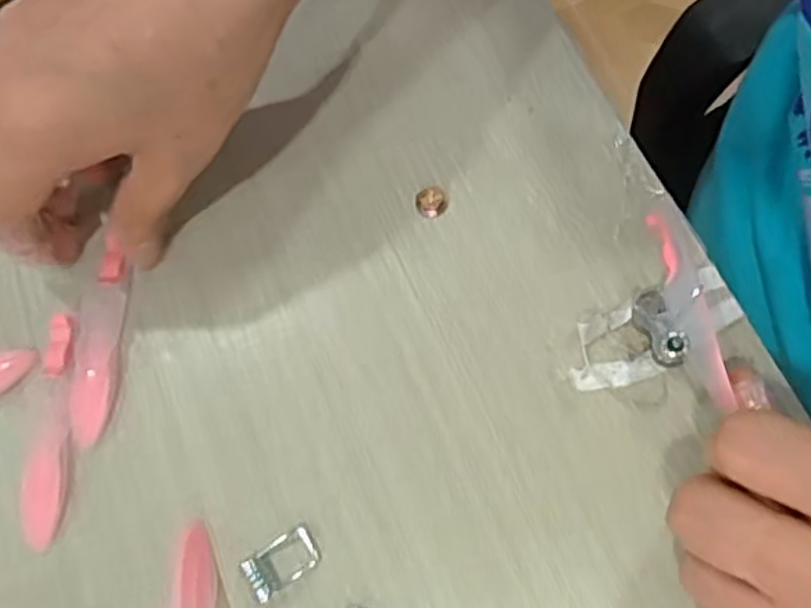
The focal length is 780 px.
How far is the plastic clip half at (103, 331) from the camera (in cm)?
27.1
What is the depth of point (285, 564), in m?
0.24
